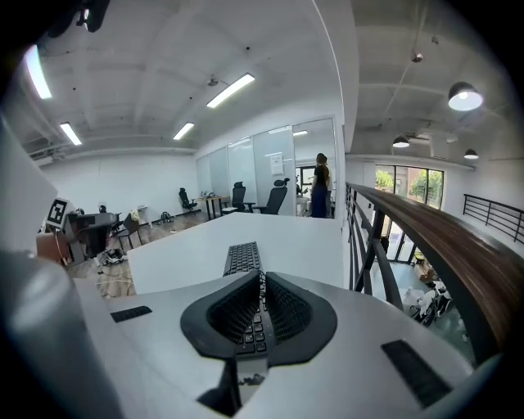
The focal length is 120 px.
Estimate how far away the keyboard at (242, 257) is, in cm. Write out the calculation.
Real size: about 12.4 cm
Endpoints: (226, 261), (259, 254)
Size in the image = sqrt((259 - 226)^2 + (261 - 254)^2) = 34 px
Depth = focal length * real size / size in the image = 120 * 12.4 / 34 = 43.8 cm
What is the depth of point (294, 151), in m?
2.577
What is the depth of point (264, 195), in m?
3.321
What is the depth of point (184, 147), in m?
4.390
